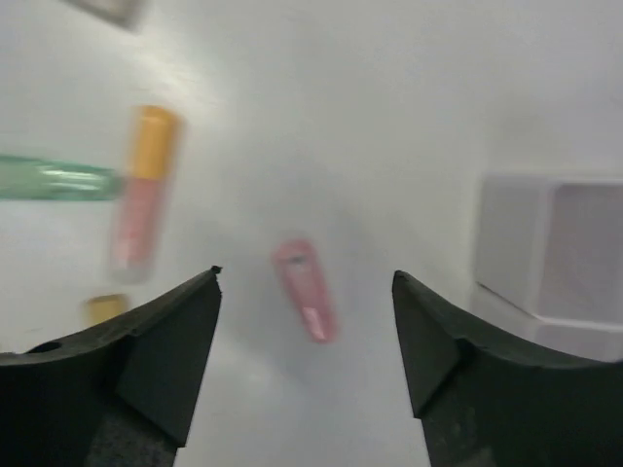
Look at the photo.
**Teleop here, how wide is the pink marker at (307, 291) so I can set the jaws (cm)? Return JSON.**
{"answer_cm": 2.9}

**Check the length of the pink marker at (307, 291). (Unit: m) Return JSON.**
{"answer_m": 0.086}

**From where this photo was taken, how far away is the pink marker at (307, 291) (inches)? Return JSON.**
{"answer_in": 11.0}

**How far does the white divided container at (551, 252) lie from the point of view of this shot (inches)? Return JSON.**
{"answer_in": 11.3}

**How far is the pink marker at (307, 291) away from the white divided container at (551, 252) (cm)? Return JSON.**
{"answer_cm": 18.6}

